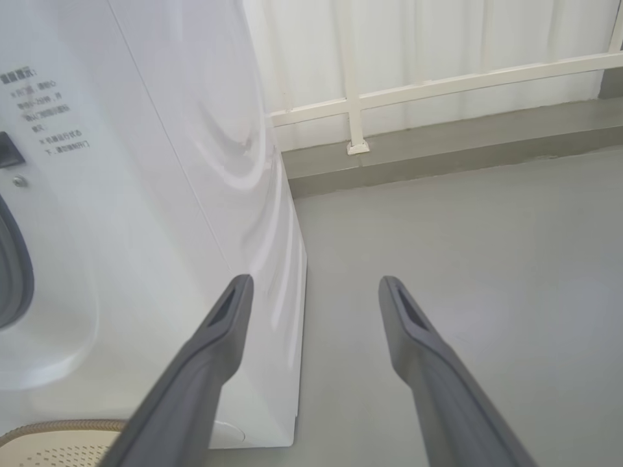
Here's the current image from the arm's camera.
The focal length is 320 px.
the point at (x=158, y=183) distance from lens (centimeters): 21
farther item, the point at (x=92, y=312) vs the point at (x=270, y=329): point at (x=270, y=329)
Euclidean the point at (x=205, y=97)–the point at (x=158, y=183) (centimeters): 14
